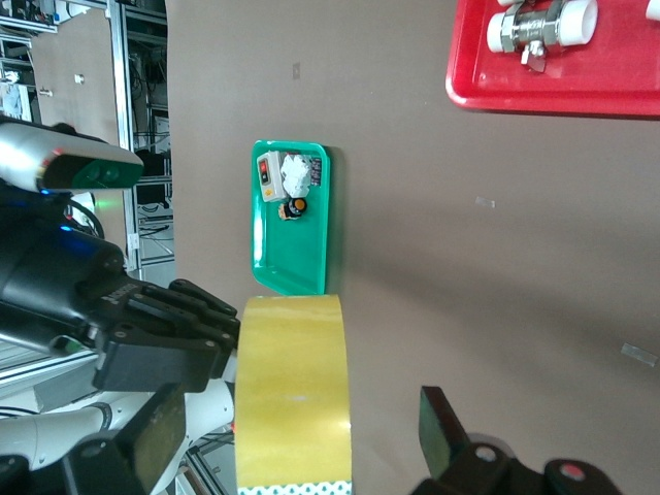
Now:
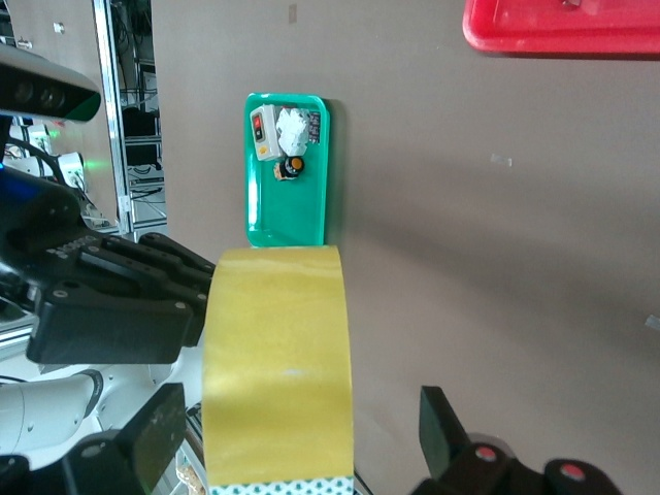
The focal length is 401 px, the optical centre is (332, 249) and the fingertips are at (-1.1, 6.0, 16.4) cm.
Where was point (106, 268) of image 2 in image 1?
[148, 312]
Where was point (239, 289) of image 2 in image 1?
[262, 331]
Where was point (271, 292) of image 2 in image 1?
[287, 334]
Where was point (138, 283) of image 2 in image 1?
[174, 324]
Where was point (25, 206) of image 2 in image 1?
[87, 262]
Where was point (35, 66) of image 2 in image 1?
[101, 152]
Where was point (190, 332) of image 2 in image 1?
[217, 366]
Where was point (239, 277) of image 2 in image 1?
[262, 322]
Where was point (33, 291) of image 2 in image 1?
[93, 331]
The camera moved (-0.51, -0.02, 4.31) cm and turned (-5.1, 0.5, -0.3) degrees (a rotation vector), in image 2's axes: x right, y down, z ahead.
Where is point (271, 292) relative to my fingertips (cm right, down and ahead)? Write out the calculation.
Match in image 1: (287, 334)
Lens distortion: too large to triangulate
Depth by eye ≈ 16.9 cm
Right of the camera = (x − centre x) × depth ÷ focal length = (271 − 332) × 16.9 ÷ 401 = -2.6 cm
Down from the camera = (y − centre y) × depth ÷ focal length = (292 − 249) × 16.9 ÷ 401 = 1.8 cm
From the fingertips = (right, down, depth) − fingertips = (-2.6, 1.8, 16.9) − (-1.1, 6.0, 16.4) = (-1.5, -4.2, 0.5) cm
Between the fingers? no
